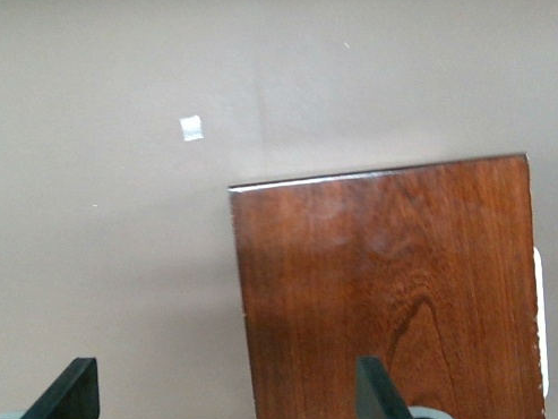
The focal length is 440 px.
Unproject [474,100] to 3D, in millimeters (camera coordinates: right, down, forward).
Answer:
(254, -142, 579)

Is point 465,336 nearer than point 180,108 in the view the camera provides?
Yes

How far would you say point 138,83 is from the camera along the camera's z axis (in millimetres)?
563

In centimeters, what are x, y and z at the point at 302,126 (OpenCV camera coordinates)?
(3.1, -10.9, 57.6)

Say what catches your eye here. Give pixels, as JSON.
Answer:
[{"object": "handle", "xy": [542, 350]}]

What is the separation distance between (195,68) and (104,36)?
12.6 centimetres

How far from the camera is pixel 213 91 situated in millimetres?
567

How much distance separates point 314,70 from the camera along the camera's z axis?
56.9cm

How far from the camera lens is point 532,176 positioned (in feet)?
1.935

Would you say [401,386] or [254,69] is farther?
[254,69]

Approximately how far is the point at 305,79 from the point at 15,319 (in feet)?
1.684

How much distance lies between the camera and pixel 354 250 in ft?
1.251

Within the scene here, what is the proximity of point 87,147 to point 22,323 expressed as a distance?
0.262 meters

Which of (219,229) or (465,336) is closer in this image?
(465,336)

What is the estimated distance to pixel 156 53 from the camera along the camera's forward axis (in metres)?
0.560

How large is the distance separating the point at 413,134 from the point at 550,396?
40.7 centimetres

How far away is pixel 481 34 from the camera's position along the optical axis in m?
0.571

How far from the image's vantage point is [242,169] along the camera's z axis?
22.77 inches
